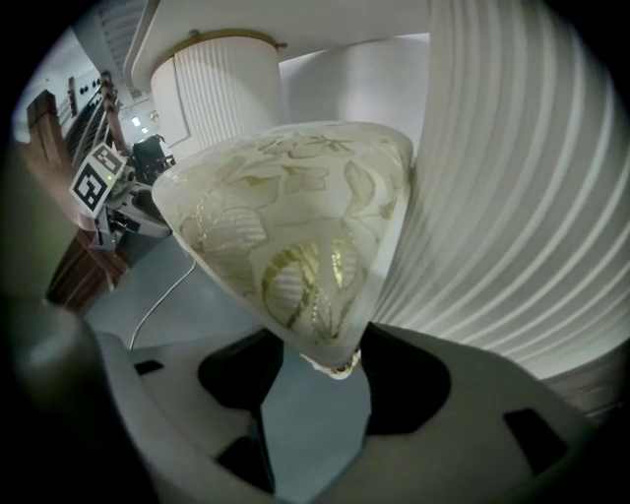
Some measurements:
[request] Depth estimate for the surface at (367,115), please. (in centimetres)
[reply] 33.2 centimetres
